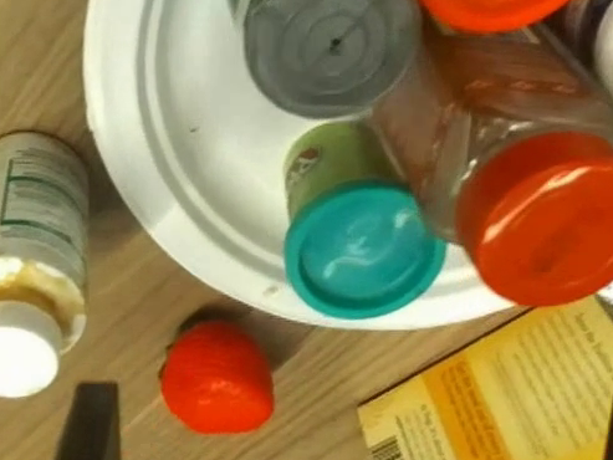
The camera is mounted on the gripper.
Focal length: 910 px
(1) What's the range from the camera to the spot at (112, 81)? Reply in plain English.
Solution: In this image, the depth of the spot at (112, 81) is roughly 279 mm.
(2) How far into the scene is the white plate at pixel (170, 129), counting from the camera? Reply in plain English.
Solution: The white plate at pixel (170, 129) sits 302 mm from the camera.
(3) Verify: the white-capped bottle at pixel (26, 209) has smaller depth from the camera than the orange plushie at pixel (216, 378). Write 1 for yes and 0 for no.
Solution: 1
